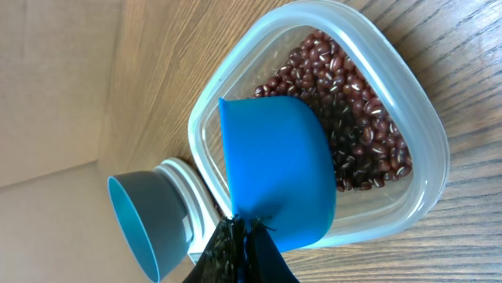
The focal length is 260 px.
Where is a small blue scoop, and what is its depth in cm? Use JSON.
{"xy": [276, 148], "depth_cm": 10.6}
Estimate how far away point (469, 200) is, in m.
0.145
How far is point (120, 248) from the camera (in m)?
1.005
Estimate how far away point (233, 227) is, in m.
0.084
